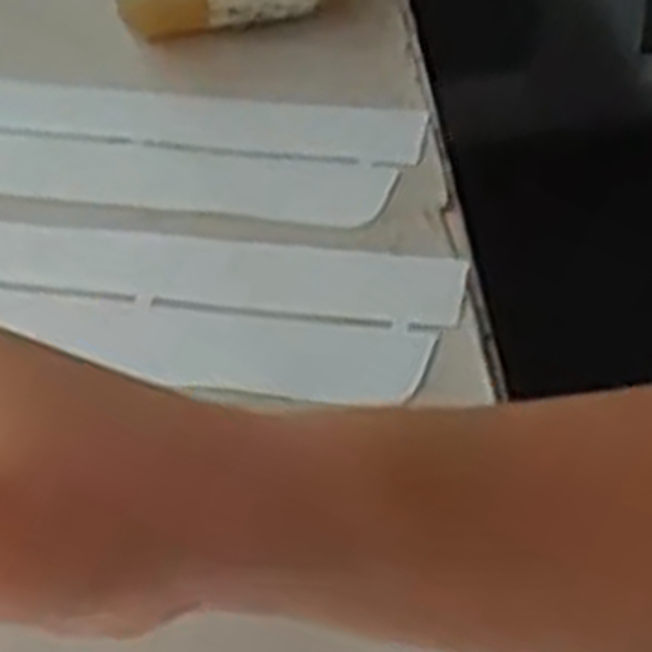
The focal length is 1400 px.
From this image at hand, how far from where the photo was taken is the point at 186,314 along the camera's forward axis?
0.53 metres

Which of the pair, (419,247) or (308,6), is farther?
(308,6)

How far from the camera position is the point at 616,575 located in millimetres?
319

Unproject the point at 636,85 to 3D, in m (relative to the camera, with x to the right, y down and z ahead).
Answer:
(0.393, -0.305, 1.775)

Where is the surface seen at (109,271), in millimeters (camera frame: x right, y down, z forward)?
(-82, -20, 541)

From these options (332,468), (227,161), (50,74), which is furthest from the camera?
(50,74)

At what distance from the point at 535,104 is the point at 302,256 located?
4.076 feet

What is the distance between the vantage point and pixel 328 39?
0.63 meters

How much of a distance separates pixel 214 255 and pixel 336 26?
0.481 ft

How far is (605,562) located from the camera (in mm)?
318

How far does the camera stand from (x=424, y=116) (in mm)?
587

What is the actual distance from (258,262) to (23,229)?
95 mm

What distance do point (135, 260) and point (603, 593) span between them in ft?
0.90

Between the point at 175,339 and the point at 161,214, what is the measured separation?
0.06m

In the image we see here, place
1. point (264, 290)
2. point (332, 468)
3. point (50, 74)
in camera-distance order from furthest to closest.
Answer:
point (50, 74)
point (264, 290)
point (332, 468)

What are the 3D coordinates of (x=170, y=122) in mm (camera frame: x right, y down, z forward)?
(-65, -85, 602)

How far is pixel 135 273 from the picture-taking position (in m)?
0.54

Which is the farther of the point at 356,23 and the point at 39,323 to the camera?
the point at 356,23

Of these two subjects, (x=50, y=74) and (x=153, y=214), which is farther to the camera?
(x=50, y=74)

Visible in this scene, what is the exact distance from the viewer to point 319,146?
0.58m

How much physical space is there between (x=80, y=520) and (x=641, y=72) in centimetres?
163.3

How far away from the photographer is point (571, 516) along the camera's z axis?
0.31m

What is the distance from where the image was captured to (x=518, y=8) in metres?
1.71
